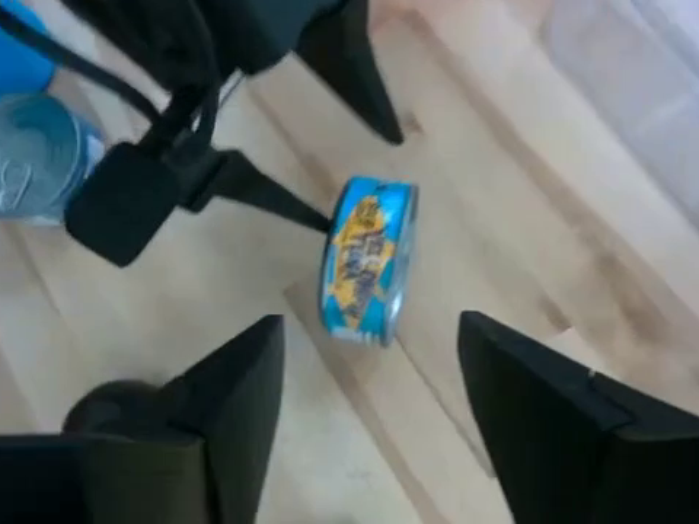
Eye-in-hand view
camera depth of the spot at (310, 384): 0.282 m
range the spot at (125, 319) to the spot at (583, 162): 0.299 m
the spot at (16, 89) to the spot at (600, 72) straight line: 0.385 m
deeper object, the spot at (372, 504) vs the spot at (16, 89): the spot at (16, 89)
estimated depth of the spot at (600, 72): 0.292 m
